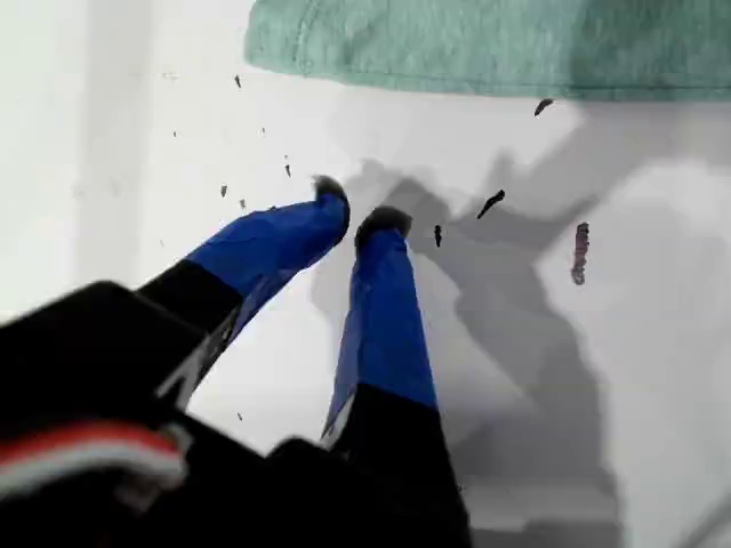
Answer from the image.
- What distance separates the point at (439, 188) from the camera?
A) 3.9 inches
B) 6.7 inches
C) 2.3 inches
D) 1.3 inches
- B)
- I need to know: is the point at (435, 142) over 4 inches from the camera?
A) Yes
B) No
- A)
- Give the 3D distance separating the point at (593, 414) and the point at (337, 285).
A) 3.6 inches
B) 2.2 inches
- A)
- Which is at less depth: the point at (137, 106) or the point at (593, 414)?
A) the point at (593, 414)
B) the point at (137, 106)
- A)
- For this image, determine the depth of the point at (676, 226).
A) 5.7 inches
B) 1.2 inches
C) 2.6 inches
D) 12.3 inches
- A)
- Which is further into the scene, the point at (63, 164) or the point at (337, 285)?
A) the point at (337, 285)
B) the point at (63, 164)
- B)
